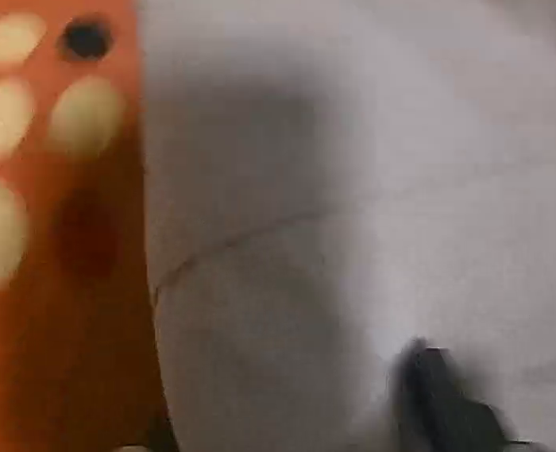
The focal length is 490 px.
> Is the separation between the large pale grey-beige cloth garment located at x=391, y=162 and the camera under 90 millimetres?
1) Yes 2) No
2)
> From where this photo was taken, how far away is the spot at pixel x=197, y=63?
1) 73 millimetres 2) 109 millimetres
2)
> Checking: how far is the spot at pixel x=353, y=328 from my camera right now?
1) 57 millimetres 2) 181 millimetres 3) 102 millimetres
3)
> Does the camera see the spot at pixel x=382, y=401 at a greater distance than the spot at pixel x=107, y=156?
1) Yes 2) No
2)
> Depth reading at the spot at pixel x=291, y=36?
1) 170 millimetres 2) 116 millimetres
2)
> camera to the spot at pixel x=272, y=39 distance pls
1) 61 millimetres 2) 33 millimetres 3) 114 millimetres 4) 213 millimetres
3)
> Give me the depth of the spot at pixel x=183, y=63.
1) 109 millimetres 2) 224 millimetres 3) 53 millimetres
1)
> Between the spot at pixel x=291, y=36 and the spot at pixel x=353, y=328, what's the distance?
1) 33 millimetres 2) 72 millimetres 3) 155 millimetres 4) 15 millimetres
2)
